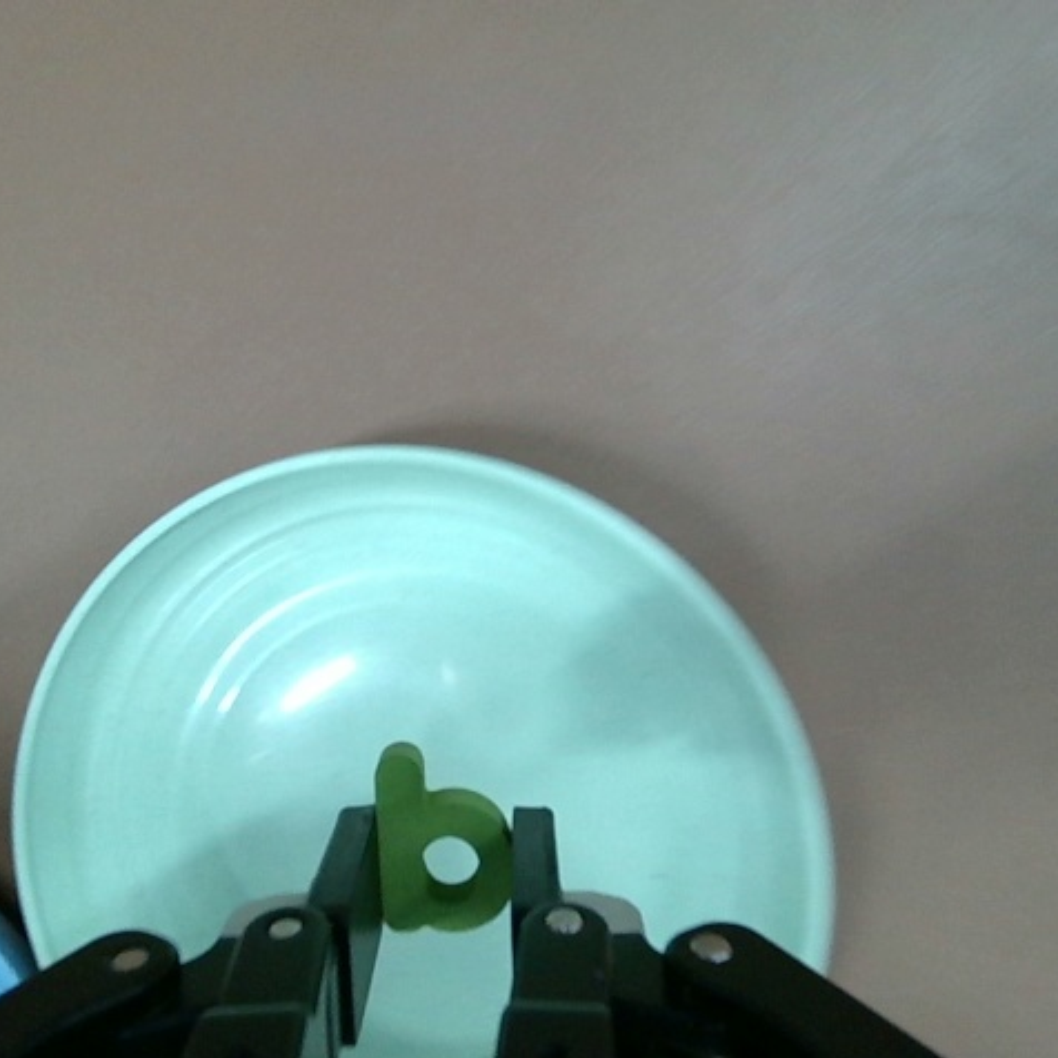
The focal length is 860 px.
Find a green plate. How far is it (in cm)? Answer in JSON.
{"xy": [347, 601], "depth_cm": 22.0}
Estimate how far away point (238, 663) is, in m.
0.226
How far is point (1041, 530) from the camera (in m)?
0.197
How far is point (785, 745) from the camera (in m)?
0.185
